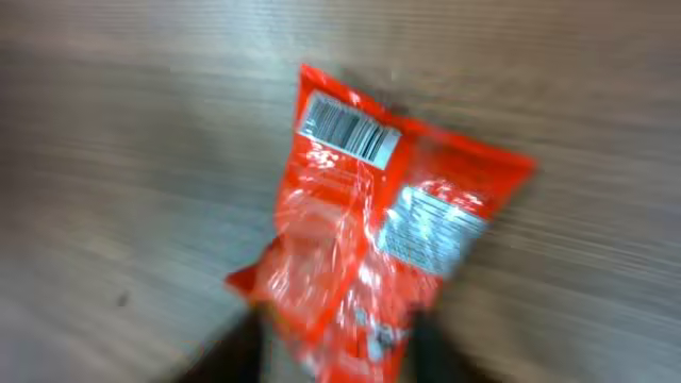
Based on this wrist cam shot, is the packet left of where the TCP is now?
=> No.
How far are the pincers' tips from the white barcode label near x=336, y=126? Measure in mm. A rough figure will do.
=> 81 mm.
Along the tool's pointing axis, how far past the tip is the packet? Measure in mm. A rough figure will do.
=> 60 mm.
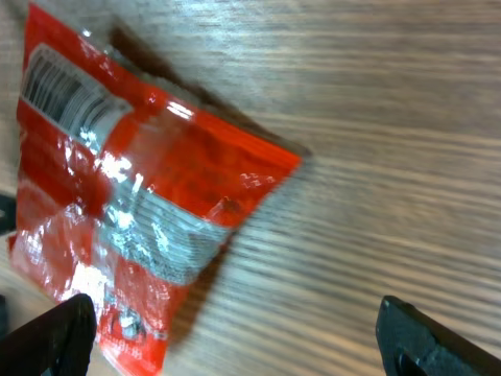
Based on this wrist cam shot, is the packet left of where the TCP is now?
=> Yes.
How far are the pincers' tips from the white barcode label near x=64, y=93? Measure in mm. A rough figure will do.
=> 96 mm.
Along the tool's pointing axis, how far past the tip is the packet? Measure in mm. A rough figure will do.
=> 34 mm.
